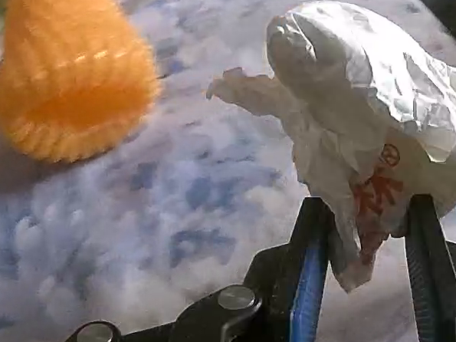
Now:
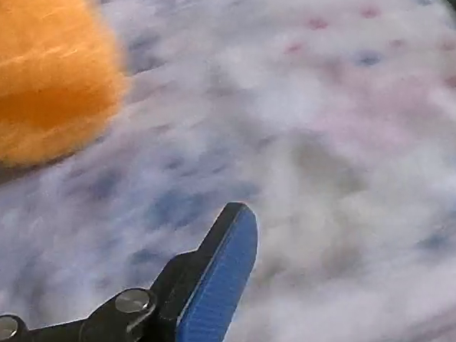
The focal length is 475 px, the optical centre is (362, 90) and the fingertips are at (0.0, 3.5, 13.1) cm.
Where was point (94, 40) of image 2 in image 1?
[129, 47]
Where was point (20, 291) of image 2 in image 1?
[65, 277]
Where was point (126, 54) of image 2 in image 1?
[154, 59]
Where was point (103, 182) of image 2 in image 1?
[141, 174]
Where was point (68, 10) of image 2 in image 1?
[103, 21]
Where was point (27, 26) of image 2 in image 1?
[73, 33]
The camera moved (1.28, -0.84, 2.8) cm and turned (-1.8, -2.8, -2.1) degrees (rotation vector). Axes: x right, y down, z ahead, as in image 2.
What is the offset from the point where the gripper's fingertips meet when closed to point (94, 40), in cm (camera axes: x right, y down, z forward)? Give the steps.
In image 1: (129, 47)
Lens distortion: too large to triangulate
Depth ~ 14.1 cm
Right of the camera ~ -9.0 cm
Down from the camera ~ -1.7 cm
From the fingertips = (right, down, depth) - fingertips = (-9.0, -1.7, 14.1) - (0.0, 3.5, 13.1) = (-9.0, -5.2, 1.0) cm
Between the fingers? no
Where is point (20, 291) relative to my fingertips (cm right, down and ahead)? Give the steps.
In image 1: (65, 277)
Lens distortion: too large to triangulate
Depth ~ 12.1 cm
Right of the camera ~ -11.8 cm
Down from the camera ~ 6.9 cm
From the fingertips = (right, down, depth) - fingertips = (-11.8, 6.9, 12.1) - (0.0, 3.5, 13.1) = (-11.8, 3.4, -1.0) cm
Between the fingers? no
